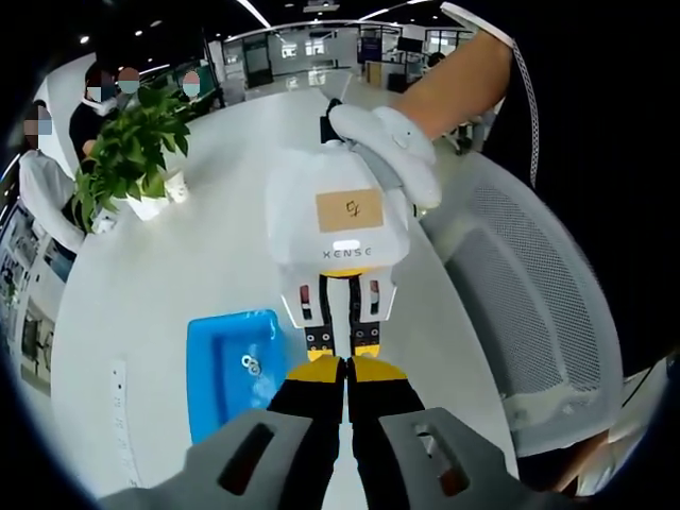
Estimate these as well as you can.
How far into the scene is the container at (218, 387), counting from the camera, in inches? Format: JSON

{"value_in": 8.5}

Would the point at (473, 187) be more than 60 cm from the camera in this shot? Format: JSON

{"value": false}

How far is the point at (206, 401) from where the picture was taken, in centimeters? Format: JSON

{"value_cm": 18.9}

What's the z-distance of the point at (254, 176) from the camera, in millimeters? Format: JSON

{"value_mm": 495}

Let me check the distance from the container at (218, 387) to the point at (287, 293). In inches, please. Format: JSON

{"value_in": 7.5}

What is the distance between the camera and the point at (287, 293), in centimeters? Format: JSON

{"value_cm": 16.1}

